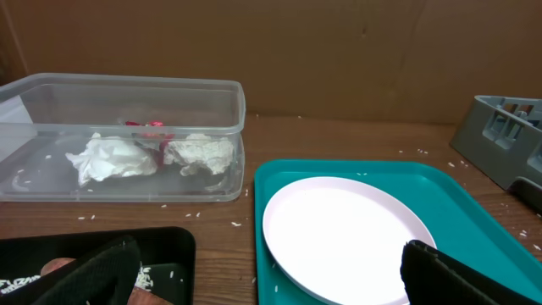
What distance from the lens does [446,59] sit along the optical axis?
1.905ft

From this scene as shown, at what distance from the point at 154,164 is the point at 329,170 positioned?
0.25 meters

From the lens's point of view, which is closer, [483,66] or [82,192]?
[82,192]

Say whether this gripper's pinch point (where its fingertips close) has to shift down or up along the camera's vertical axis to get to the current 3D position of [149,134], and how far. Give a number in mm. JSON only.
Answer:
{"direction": "up", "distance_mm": 54}

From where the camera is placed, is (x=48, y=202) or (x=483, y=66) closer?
(x=48, y=202)

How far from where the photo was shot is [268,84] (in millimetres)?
585

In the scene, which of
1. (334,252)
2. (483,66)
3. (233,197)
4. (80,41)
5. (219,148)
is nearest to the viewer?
(334,252)

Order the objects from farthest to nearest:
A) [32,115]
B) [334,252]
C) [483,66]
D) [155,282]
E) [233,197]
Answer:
[483,66], [32,115], [233,197], [334,252], [155,282]

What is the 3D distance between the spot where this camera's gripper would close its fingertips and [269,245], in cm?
19.1

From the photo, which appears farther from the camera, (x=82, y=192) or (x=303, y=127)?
(x=303, y=127)

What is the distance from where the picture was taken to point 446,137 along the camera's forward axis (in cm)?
59.7

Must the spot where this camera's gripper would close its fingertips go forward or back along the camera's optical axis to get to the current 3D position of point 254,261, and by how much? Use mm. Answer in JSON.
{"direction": "forward", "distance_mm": 189}

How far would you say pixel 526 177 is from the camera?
416 millimetres

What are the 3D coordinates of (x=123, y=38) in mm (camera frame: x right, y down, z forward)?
(-285, -220, 523)

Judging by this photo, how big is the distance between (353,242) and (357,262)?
0.03m

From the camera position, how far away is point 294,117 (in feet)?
2.04

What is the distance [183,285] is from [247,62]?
1.427ft

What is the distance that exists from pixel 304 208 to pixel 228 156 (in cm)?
11.4

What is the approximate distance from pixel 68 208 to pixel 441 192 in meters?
0.51

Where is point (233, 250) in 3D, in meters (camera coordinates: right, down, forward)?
(-0.042, 0.104, 0.295)

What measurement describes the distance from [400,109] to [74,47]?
2.278ft

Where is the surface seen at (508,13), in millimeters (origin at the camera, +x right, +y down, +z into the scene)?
(469, -278, 541)

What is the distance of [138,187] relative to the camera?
34.3 cm

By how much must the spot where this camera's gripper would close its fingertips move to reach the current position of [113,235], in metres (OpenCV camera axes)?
(-0.142, 0.041, 0.152)

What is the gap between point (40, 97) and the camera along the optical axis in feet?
1.35

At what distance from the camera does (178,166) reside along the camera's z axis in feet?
1.08

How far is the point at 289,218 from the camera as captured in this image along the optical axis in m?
0.33
